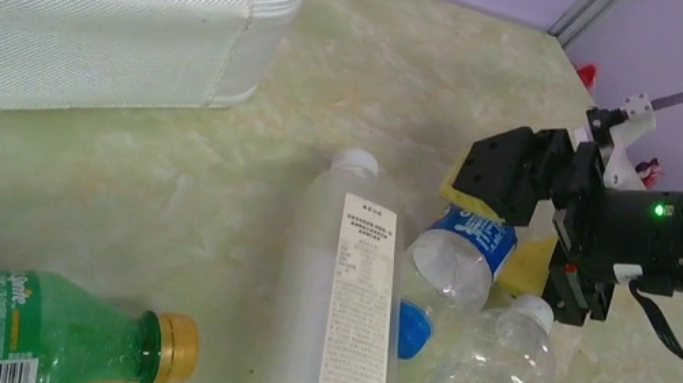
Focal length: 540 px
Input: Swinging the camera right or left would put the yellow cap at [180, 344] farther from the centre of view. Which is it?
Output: right
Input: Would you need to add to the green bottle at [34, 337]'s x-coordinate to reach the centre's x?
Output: yes
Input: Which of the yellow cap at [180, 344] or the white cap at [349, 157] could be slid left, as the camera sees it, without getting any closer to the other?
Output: the yellow cap
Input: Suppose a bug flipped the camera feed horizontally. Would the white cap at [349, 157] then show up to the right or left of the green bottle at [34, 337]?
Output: left
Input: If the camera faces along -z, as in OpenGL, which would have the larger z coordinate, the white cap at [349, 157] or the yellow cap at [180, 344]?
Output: the yellow cap
